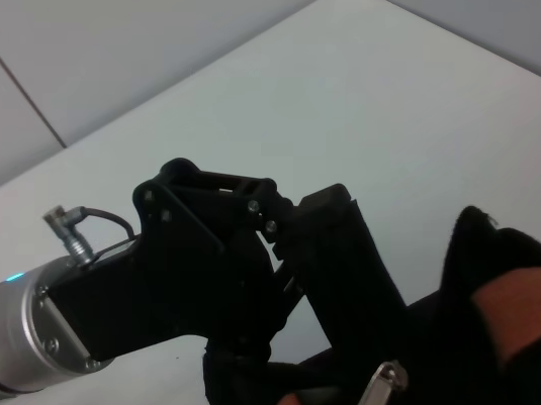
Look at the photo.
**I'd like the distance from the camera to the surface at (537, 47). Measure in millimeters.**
Roughly 562 millimeters.

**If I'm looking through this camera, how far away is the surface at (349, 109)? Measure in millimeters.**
About 603 millimeters from the camera.

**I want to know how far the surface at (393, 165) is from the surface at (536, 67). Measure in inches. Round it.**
Best guess: 7 inches.

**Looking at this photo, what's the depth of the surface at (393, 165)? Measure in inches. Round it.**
Around 21 inches.

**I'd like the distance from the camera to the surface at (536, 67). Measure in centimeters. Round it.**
Roughly 57 centimeters from the viewpoint.

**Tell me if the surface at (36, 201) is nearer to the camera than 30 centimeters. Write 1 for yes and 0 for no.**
0

